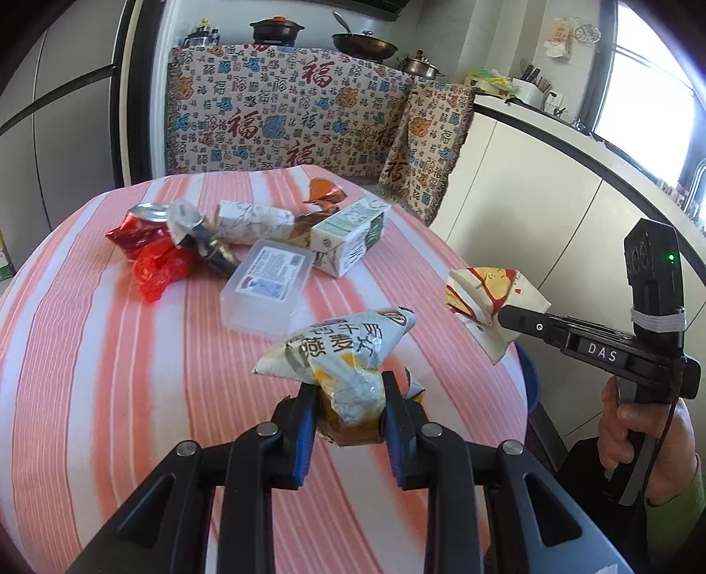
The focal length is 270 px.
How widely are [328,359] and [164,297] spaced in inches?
8.01

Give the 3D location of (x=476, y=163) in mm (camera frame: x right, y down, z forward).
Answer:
(444, -487, 767)

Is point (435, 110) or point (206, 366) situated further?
point (435, 110)

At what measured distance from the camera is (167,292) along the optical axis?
0.22 metres

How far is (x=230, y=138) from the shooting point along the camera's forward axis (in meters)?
0.79

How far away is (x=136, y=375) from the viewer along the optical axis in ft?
0.51

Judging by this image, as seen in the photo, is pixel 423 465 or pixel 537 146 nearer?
pixel 423 465

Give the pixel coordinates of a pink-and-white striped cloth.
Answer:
[110,353]

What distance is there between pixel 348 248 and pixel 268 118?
86.0 cm

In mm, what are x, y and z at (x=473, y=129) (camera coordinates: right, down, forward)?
(441, -615, 730)

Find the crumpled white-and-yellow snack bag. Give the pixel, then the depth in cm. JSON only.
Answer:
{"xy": [340, 353], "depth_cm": 9.9}

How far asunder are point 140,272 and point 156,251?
2.5 cm

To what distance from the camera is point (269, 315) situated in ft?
0.63

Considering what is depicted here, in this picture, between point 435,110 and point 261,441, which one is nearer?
point 261,441

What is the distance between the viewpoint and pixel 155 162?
67.8 centimetres

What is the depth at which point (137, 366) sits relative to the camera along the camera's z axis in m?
0.16

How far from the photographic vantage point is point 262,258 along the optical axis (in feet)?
0.75

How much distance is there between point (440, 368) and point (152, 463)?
0.24m

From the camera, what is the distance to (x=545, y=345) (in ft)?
2.11
